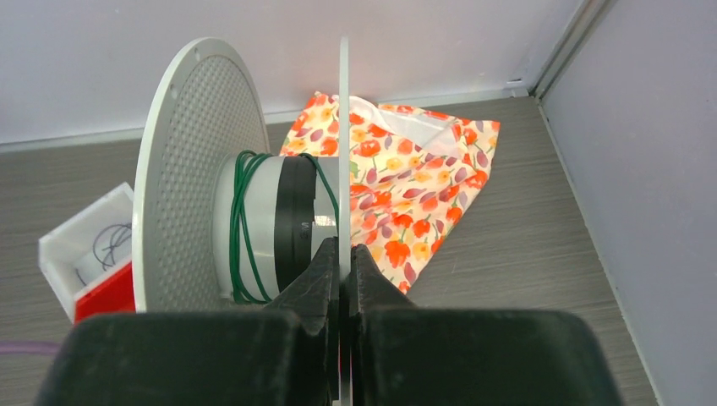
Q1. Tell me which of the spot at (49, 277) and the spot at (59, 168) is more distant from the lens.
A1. spot at (59, 168)

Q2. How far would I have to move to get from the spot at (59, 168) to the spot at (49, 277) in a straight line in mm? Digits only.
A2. 232

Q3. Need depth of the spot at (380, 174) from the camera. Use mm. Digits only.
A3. 636

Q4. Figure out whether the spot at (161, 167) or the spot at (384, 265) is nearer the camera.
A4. spot at (161, 167)

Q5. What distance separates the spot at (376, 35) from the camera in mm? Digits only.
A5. 592

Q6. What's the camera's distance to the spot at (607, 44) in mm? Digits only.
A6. 567

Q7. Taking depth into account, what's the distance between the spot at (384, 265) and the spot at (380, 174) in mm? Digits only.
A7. 162

